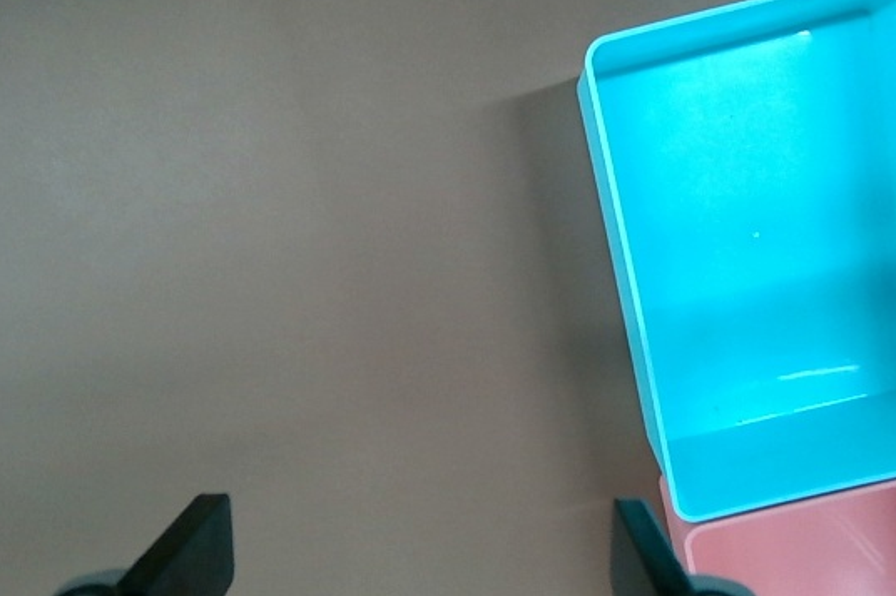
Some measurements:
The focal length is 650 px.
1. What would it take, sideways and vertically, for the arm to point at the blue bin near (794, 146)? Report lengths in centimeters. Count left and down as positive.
(-26.0, -12.2)
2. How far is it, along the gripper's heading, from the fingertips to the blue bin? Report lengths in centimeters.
33.8
